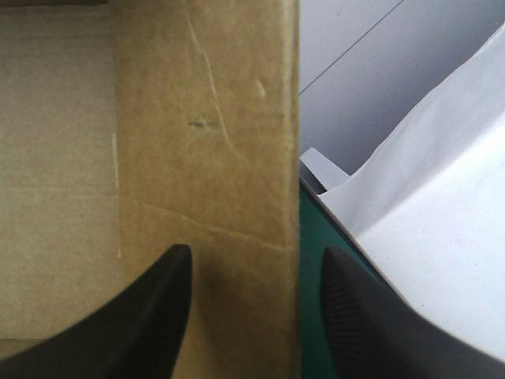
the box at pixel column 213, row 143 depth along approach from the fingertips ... 0.6 inches
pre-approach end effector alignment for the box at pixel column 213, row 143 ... 0.5 inches left, then 1.5 inches up
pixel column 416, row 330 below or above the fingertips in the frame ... below
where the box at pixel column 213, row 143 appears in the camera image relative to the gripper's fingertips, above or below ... above
